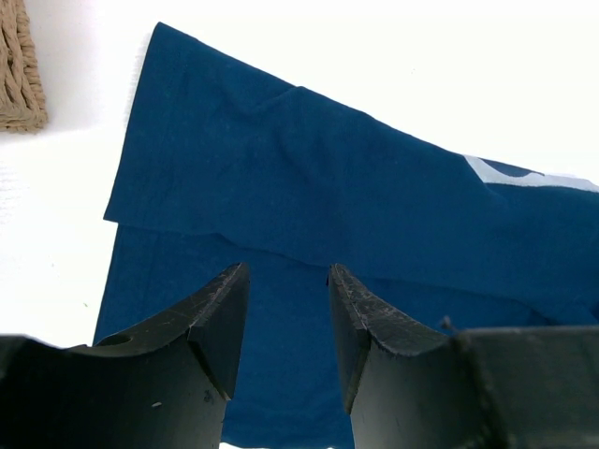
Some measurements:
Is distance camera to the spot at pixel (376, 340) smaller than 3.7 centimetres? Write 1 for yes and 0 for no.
0

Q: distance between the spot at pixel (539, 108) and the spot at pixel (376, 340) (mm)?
345

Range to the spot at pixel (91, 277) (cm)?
25.8

